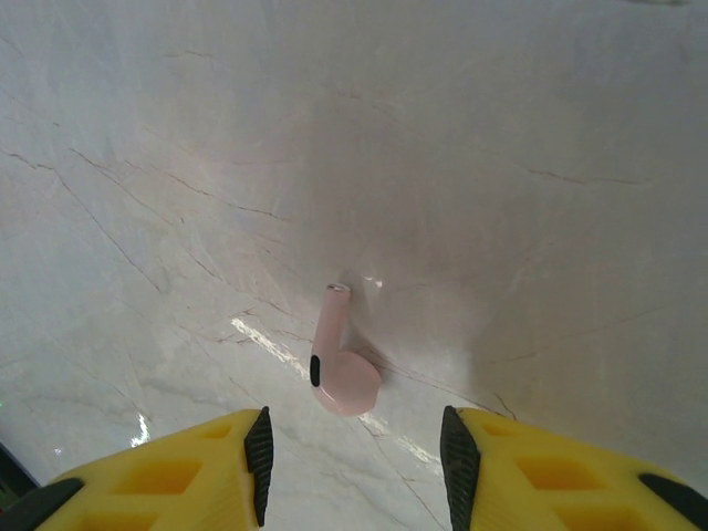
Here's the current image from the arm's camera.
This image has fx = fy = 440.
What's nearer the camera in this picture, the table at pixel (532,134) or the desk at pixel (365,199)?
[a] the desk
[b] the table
[b] the table
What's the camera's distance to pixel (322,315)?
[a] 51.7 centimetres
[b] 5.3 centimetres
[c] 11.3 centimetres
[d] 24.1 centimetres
[c] 11.3 centimetres
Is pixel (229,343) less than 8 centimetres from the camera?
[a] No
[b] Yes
[a] No
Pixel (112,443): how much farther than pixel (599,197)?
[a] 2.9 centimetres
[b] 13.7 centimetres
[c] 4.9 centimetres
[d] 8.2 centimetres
[b] 13.7 centimetres
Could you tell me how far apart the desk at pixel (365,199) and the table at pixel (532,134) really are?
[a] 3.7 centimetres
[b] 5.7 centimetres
[a] 3.7 centimetres
